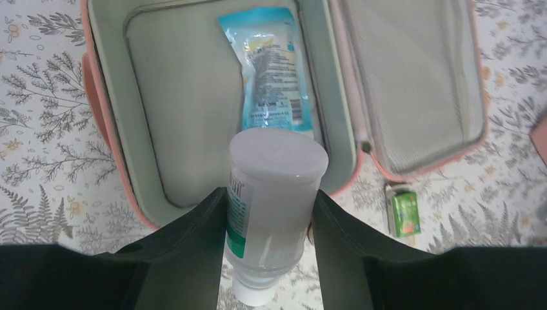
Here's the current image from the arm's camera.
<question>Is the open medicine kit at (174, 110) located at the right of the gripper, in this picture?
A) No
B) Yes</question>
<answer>A</answer>
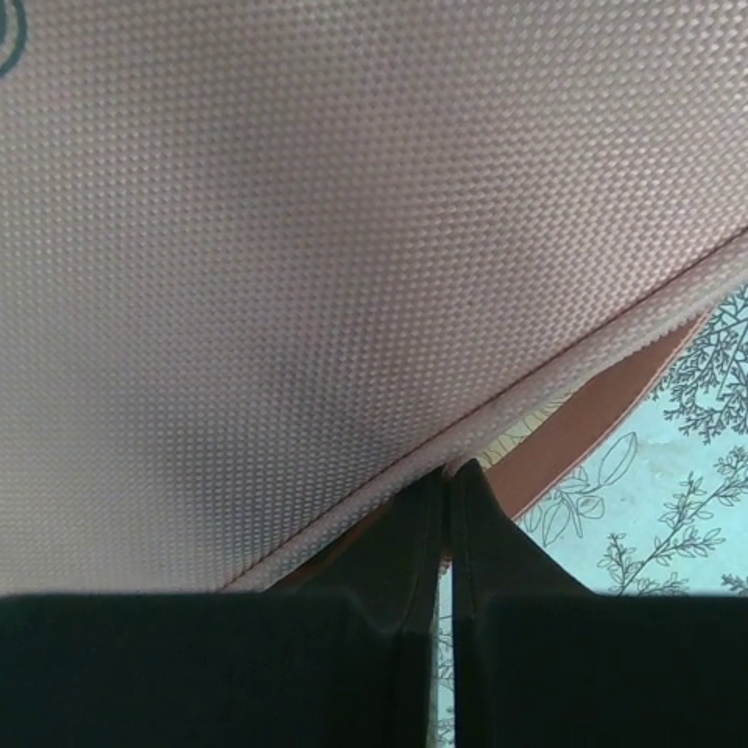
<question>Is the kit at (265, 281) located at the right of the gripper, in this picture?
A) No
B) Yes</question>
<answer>A</answer>
